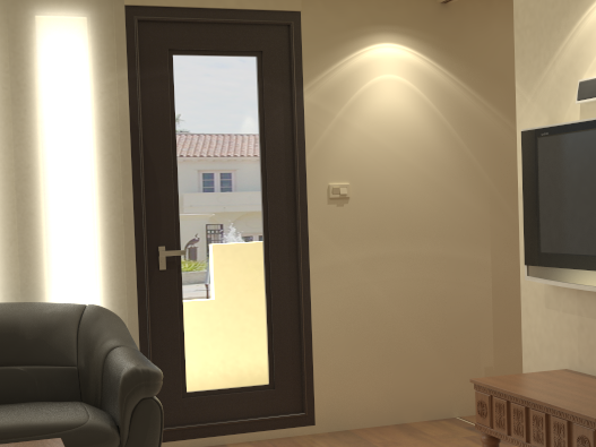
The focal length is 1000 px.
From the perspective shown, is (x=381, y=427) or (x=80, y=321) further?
(x=381, y=427)

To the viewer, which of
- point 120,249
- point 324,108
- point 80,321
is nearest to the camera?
point 80,321

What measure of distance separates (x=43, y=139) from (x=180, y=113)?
0.77m

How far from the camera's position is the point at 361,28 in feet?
19.6

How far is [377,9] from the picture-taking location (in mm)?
5994

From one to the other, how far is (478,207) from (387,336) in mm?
995

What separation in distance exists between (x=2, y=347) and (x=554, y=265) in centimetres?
269

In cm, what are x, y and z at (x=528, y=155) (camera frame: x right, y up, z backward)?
(114, 34, -495)

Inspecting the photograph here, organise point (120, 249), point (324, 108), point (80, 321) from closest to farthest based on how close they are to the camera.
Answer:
1. point (80, 321)
2. point (120, 249)
3. point (324, 108)

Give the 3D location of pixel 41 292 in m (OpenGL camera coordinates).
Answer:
(-1.36, -0.37, -5.37)

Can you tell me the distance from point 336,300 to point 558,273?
5.09ft

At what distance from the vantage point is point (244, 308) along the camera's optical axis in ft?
19.0

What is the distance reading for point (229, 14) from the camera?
5707 millimetres

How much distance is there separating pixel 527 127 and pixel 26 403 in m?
2.84

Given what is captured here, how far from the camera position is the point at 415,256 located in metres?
6.08

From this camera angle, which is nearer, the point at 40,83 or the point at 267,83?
the point at 40,83

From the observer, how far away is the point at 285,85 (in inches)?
230

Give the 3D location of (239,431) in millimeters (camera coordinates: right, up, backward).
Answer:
(-336, -1193, -5730)

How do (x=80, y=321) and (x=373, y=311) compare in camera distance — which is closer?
(x=80, y=321)

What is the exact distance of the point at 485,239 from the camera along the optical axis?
20.4ft

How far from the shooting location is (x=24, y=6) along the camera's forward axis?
210 inches

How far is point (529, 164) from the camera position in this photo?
16.2 ft

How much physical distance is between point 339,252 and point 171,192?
1.06 metres
